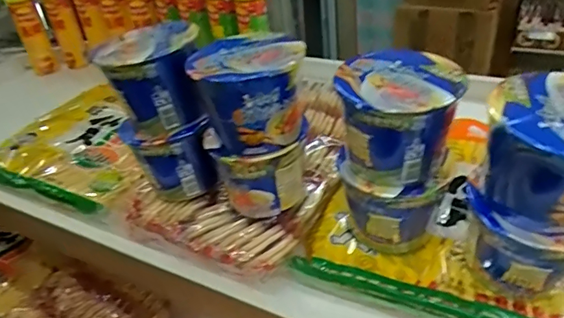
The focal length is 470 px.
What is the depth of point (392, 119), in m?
0.453
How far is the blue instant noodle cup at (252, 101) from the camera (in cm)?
56.1
